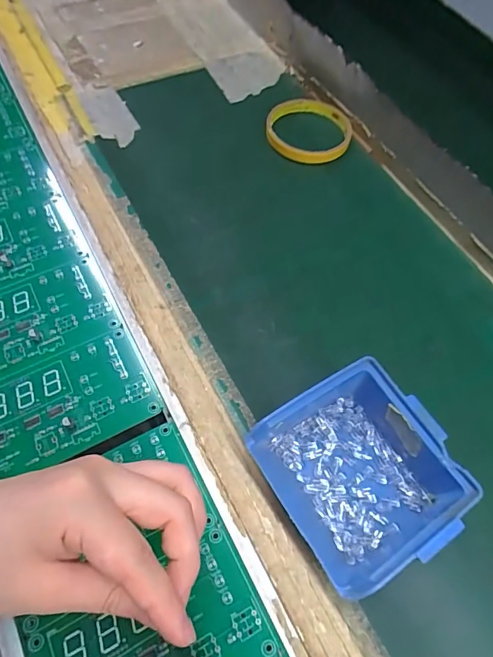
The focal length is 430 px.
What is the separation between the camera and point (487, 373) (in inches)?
12.37

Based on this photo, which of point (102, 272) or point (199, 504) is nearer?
point (199, 504)

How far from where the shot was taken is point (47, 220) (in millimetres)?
389

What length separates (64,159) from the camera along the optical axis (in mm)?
416

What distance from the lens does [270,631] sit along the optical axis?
9.46 inches

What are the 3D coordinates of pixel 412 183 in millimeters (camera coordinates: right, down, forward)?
(151, -130, 391)

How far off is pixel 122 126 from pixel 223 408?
321 millimetres

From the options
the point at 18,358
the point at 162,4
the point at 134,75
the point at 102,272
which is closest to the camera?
the point at 18,358

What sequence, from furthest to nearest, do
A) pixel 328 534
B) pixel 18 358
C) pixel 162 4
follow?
1. pixel 162 4
2. pixel 18 358
3. pixel 328 534

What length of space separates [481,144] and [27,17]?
1975mm

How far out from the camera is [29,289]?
0.35 meters

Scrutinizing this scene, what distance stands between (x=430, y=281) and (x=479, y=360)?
0.08 m

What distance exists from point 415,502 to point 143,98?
0.47 m

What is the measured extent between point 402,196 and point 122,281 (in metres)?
0.26

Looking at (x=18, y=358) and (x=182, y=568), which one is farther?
(x=18, y=358)

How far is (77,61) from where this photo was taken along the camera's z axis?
51.3cm

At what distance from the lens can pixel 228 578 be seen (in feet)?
0.83

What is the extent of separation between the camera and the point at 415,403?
0.812 feet

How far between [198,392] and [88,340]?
9.9 centimetres

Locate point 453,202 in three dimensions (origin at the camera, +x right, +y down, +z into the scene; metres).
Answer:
(0.172, -0.104, 0.358)

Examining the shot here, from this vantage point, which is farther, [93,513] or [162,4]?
[162,4]

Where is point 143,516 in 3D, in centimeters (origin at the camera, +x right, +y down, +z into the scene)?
(-4.7, 8.6, 19.2)

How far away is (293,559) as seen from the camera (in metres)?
0.25
